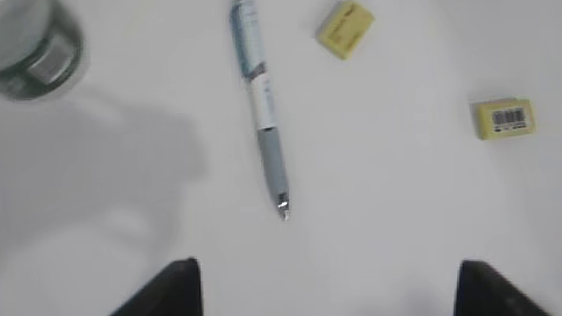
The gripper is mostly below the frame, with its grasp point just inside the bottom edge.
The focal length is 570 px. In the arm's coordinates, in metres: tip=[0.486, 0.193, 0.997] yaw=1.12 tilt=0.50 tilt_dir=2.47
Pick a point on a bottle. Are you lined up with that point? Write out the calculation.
Bottle: at (13, 40)
Spot straight below the gripper: (276, 247)
Error right in the image: about -0.117 m
Error up in the image: about 0.092 m
Image right, in the arm's axes = (cos(yaw), sin(yaw)) = (cos(1.12), sin(1.12)) = (0.436, 0.900)
Image up, in the arm's axes = (-sin(yaw), cos(yaw)) = (-0.900, 0.436)
Move = error right * image right + error up * image up = -0.117 * (0.436, 0.900) + 0.092 * (-0.900, 0.436) = (-0.134, -0.065) m
Target = tip + move = (0.486, 0.193) + (-0.134, -0.065) = (0.352, 0.128) m
Length of the move = sqrt((-0.134)^2 + (-0.065)^2) = 0.149 m
Lined up (within 0.02 m)? 0.149 >= 0.02, so no
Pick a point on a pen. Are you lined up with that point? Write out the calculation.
Pen: at (246, 29)
Spot straight below the gripper: (276, 247)
Error right in the image: about -0.020 m
Error up in the image: about 0.128 m
Image right, in the arm's axes = (cos(yaw), sin(yaw)) = (cos(1.12), sin(1.12)) = (0.436, 0.900)
Image up, in the arm's axes = (-sin(yaw), cos(yaw)) = (-0.900, 0.436)
Move = error right * image right + error up * image up = -0.020 * (0.436, 0.900) + 0.128 * (-0.900, 0.436) = (-0.124, 0.038) m
Target = tip + move = (0.486, 0.193) + (-0.124, 0.038) = (0.362, 0.231) m
Length of the move = sqrt((-0.124)^2 + 0.038^2) = 0.130 m
Lined up (within 0.02 m)? 0.130 >= 0.02, so no
